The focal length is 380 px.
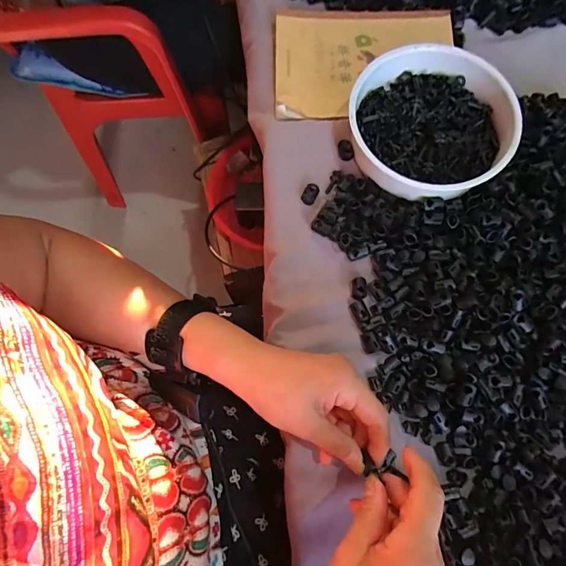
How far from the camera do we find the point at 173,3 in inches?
25.49

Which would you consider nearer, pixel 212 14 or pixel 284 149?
pixel 284 149

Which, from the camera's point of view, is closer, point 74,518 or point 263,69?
point 74,518

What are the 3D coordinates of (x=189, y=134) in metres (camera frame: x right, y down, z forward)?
(-0.240, -0.381, 1.038)

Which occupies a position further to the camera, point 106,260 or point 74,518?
point 106,260

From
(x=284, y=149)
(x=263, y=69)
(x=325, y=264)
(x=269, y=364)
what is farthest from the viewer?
(x=263, y=69)

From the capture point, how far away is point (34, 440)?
0.200 m

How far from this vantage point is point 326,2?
493mm

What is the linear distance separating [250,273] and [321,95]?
26.7cm

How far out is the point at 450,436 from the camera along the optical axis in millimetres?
321

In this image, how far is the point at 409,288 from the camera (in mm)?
356

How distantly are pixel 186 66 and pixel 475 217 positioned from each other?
68.2 centimetres

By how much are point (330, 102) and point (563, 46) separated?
0.298 meters

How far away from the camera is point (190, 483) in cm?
32.2

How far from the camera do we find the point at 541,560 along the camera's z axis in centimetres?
27.6

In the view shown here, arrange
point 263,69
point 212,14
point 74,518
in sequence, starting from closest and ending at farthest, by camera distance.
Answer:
1. point 74,518
2. point 263,69
3. point 212,14

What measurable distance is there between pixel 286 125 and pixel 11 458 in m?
0.387

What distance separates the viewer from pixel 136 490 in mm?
235

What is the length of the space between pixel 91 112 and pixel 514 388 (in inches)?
31.78

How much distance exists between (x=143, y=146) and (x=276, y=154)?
2.585ft

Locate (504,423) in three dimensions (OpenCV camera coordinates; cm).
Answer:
(19.0, 12.1, 31.1)

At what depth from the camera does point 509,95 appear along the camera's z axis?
382mm

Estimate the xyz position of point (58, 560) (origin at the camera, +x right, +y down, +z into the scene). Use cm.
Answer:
(-12.2, 15.2, 20.4)
